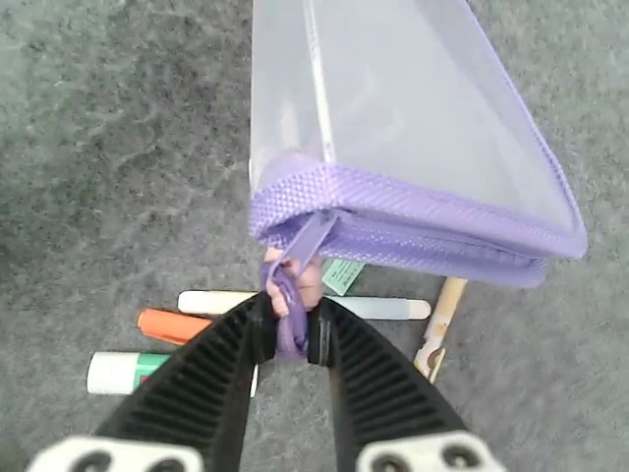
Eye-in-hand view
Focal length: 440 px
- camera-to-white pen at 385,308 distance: 26.3 cm.
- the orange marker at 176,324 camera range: 22.9 cm.
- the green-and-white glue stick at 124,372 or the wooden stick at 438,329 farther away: The wooden stick.
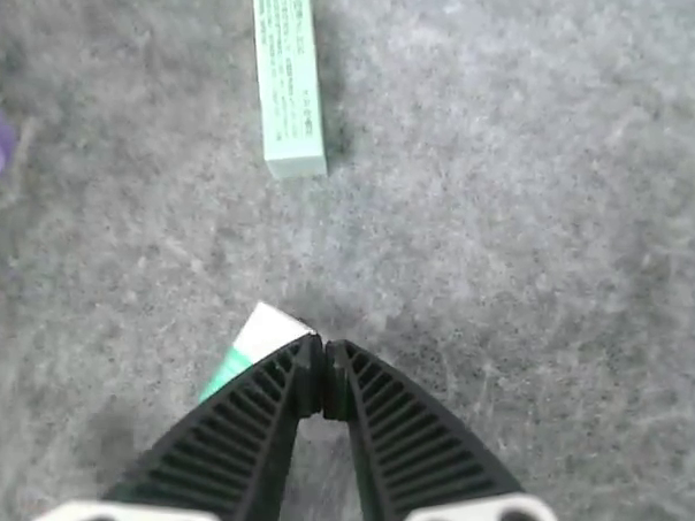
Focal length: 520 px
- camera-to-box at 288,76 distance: 14.1 cm.
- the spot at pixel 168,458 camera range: 8.7 cm.
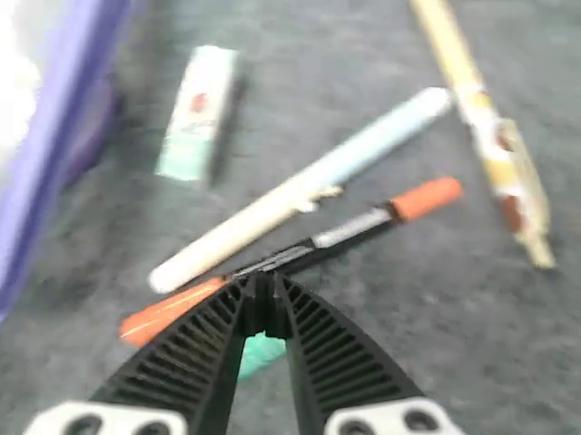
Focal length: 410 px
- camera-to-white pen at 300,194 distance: 16.3 cm.
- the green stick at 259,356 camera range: 14.1 cm.
